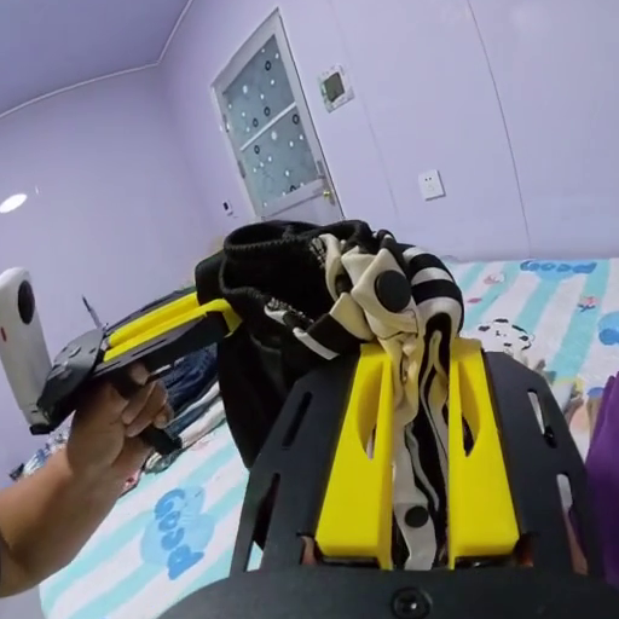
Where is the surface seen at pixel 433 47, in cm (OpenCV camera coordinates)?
(30.5, -80.5, 82.5)

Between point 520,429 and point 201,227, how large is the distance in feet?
9.171

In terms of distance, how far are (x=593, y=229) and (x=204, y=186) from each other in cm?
245.3

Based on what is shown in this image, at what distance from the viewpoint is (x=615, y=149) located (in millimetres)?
559

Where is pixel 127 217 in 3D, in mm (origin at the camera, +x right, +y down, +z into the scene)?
(-1341, -662, 2338)

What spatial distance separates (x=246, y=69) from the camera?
1.575 meters

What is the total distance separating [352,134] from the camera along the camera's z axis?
4.047 ft

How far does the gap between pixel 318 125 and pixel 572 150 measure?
1003mm

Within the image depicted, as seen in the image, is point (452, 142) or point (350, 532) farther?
point (452, 142)

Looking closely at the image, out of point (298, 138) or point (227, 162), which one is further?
point (227, 162)

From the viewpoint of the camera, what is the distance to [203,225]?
263.9 cm

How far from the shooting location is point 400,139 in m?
1.073

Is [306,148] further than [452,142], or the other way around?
[306,148]

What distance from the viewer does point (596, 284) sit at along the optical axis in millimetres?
568

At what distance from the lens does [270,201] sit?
1.896m

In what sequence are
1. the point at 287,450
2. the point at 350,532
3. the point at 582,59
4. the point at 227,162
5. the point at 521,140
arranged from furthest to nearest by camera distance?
1. the point at 227,162
2. the point at 521,140
3. the point at 582,59
4. the point at 287,450
5. the point at 350,532

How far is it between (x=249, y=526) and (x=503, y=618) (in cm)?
5.2

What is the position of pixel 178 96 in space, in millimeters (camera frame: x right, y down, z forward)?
(-1070, -1553, 2274)

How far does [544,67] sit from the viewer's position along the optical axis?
0.612 metres

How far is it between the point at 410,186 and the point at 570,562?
1.228 m

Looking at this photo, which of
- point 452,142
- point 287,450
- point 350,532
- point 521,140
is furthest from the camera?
point 452,142

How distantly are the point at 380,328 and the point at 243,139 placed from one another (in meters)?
2.044

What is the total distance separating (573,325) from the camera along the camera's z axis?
49.3 centimetres
